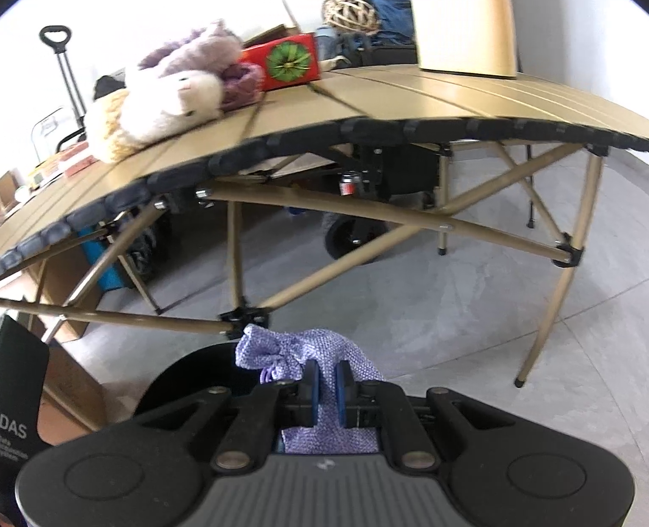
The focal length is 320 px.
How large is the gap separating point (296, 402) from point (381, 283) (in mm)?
700

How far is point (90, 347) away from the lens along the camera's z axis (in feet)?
2.513

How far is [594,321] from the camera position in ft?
1.769

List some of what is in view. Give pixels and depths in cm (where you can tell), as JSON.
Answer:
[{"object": "bin", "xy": [190, 377], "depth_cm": 33.7}, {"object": "tan folding table", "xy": [411, 102]}, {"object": "purple knitted drawstring pouch", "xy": [326, 356]}, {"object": "red box", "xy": [286, 64], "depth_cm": 36.2}]

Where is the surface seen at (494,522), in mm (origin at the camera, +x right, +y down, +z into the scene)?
(27, 40, 31)

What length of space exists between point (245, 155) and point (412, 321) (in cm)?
60.5

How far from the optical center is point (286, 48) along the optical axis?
347 millimetres

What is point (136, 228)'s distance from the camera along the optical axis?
9.23 inches

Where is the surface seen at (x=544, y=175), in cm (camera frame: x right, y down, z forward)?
(99.0, -42.6, 114.1)

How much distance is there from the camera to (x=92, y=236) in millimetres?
573

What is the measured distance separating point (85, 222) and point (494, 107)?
0.784 ft

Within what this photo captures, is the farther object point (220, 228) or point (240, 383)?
point (220, 228)

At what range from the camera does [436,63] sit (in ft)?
1.121

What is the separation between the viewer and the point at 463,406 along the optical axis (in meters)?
0.075

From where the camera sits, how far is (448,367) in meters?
0.556

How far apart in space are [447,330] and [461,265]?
0.227m

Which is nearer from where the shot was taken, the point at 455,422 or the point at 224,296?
the point at 455,422

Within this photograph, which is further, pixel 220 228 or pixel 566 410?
pixel 220 228
